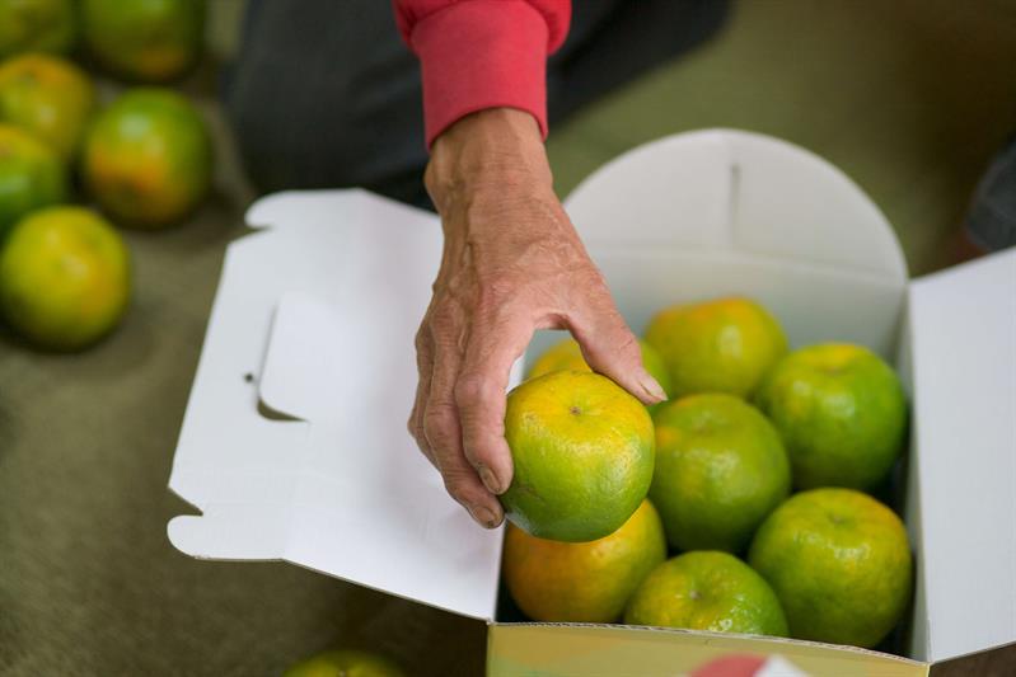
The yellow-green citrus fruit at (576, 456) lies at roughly 64.8 cm from the camera.
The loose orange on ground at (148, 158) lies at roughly 103.6 cm from the camera.
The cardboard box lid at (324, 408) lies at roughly 72.4 cm from the camera.
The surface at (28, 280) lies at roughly 94.6 cm from the camera.
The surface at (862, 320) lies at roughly 86.0 cm from the camera.
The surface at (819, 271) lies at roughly 86.3 cm from the camera.
